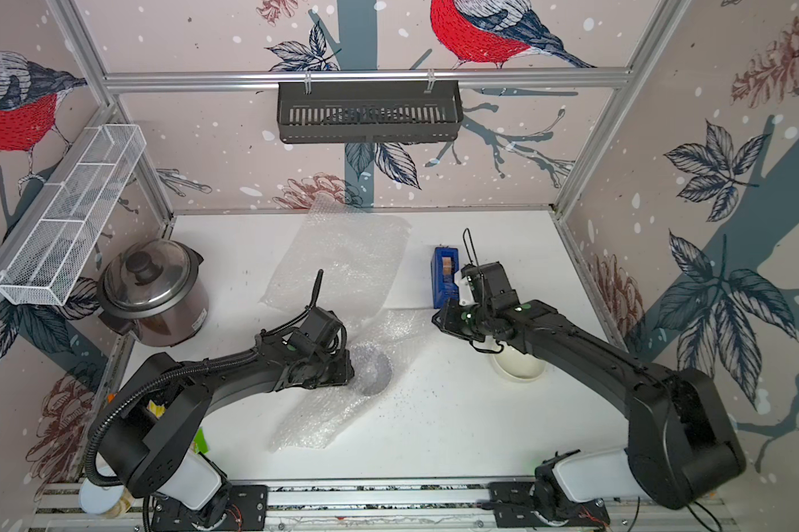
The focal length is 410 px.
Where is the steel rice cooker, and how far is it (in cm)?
(153, 291), 85.6 cm
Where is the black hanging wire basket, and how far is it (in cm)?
(328, 115), 108.3 cm
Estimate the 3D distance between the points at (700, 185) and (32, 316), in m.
1.245
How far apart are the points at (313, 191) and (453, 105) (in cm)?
47.4
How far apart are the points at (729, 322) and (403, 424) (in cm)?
60.1
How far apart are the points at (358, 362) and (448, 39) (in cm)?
73.5
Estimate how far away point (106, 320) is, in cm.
85.6
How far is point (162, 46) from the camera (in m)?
0.909
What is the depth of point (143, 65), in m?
0.930
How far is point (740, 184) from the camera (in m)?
0.670
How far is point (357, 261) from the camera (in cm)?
111.9
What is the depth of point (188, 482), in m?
0.571
